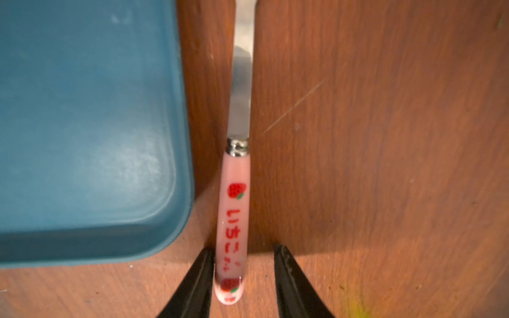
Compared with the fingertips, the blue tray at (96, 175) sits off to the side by fifty-nine millimetres to the left.
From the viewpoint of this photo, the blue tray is sixty-nine millimetres away.
